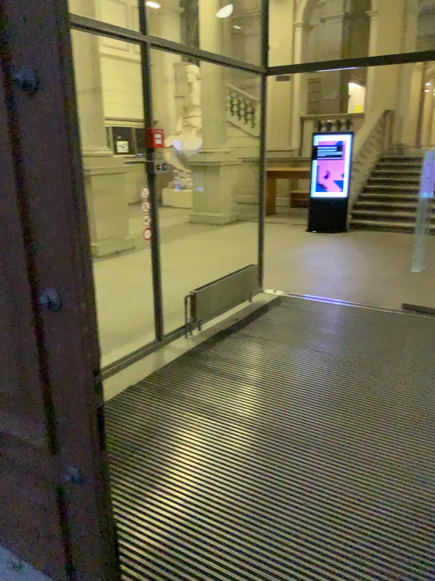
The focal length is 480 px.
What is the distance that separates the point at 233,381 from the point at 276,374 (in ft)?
1.08

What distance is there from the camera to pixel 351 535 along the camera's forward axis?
2.04 meters

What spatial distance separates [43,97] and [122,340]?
3.20 m

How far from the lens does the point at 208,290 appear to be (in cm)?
451

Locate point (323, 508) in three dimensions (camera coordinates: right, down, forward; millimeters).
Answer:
(489, 1019, 2193)

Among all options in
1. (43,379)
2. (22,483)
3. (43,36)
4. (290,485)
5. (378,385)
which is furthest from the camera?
(378,385)

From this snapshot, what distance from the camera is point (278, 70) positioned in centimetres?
478

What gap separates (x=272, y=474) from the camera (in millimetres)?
2428

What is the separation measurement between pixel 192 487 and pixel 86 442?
119cm

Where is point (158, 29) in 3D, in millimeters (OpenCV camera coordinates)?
(-441, -1933, 3662)

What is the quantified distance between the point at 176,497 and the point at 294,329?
232cm

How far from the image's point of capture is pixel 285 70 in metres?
4.78

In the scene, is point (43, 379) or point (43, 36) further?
point (43, 379)

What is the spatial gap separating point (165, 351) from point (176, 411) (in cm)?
92

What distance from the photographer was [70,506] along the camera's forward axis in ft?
4.73

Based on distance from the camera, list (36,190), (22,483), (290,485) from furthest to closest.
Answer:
(290,485) > (22,483) > (36,190)

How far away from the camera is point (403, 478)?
2.38 meters

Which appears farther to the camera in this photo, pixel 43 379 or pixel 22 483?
pixel 22 483

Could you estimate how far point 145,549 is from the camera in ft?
6.52

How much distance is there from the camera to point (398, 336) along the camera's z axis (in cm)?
415

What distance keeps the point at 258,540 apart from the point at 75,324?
4.47ft

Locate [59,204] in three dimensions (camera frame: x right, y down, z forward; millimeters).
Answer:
(-368, -186, 1124)
